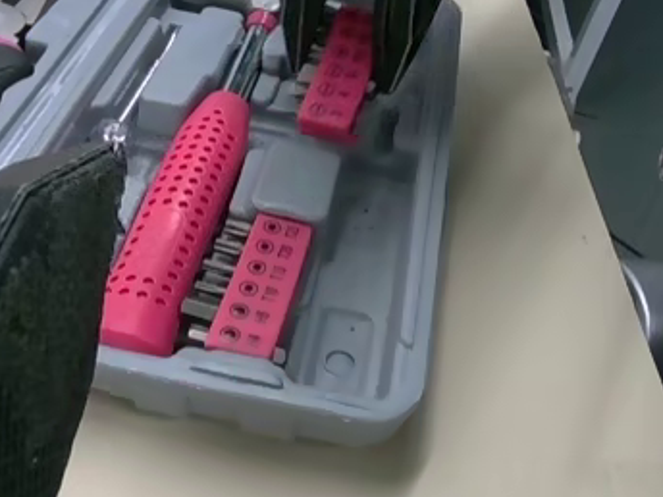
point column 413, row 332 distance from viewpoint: 19.2 centimeters
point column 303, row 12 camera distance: 23.6 centimeters
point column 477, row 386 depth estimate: 19.6 centimeters
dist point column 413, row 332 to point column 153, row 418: 6.7 centimeters
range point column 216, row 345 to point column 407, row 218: 7.8 centimeters
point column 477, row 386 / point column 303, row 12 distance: 12.6 centimeters
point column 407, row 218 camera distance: 23.1 centimeters
